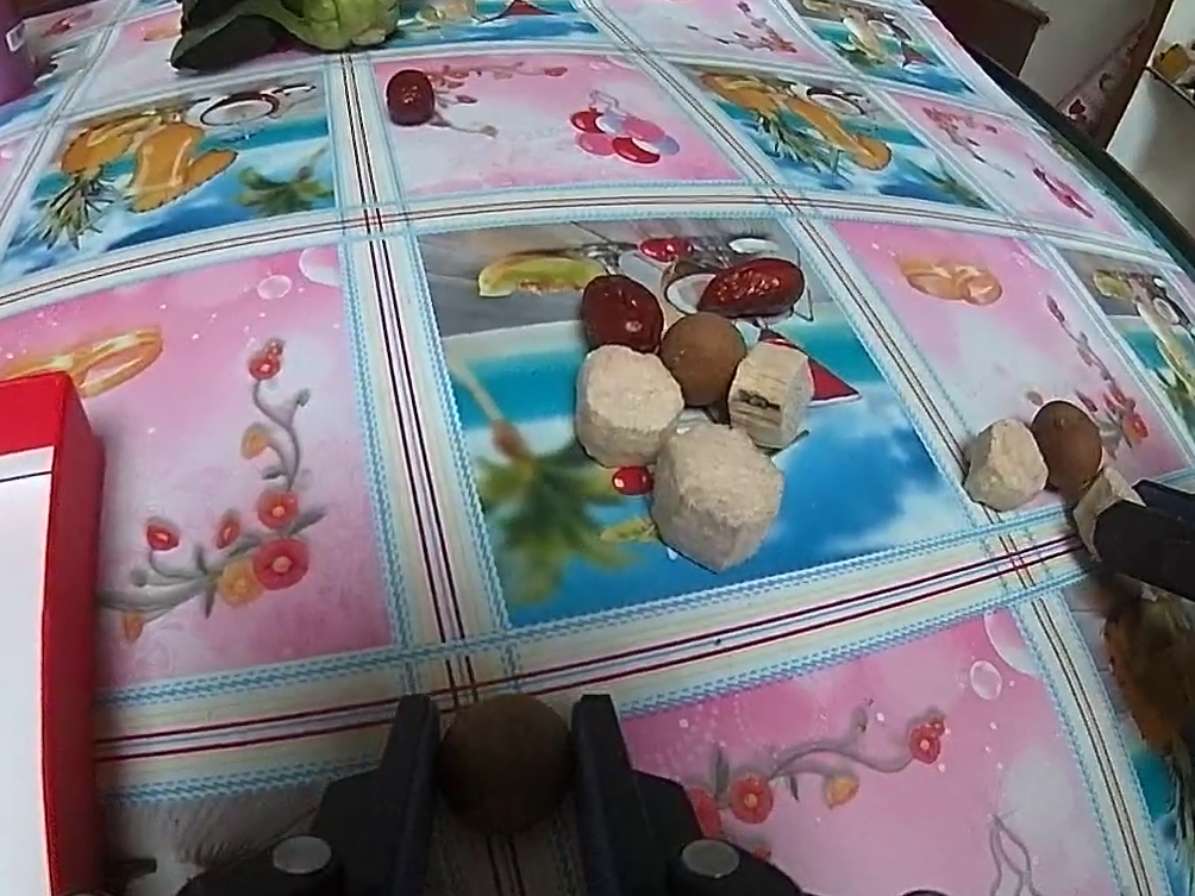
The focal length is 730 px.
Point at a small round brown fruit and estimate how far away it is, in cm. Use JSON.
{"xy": [504, 770], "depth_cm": 11.0}
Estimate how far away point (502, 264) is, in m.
0.20
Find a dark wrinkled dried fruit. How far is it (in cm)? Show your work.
Pixel: (615, 308)
Edge pixels: (581, 308), (663, 317)
Span in the image = √((663 − 581)² + (317 − 308)²) = 82 px
Actual span ≈ 2.0 cm
Distance = focal length × actual span / span in the image = 730 × 2.0 / 82 = 17.8 cm
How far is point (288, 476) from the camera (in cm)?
15.7
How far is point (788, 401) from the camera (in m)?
0.15
